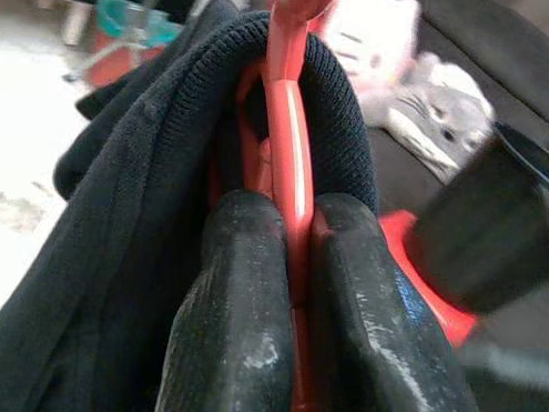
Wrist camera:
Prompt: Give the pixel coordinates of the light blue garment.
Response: I can't tell, because I don't see any light blue garment.

Prompt: Which is closer: the black garment near (110, 289), the point at (457, 111)? Tell me briefly.
Response: The black garment near (110, 289) is the nearer one.

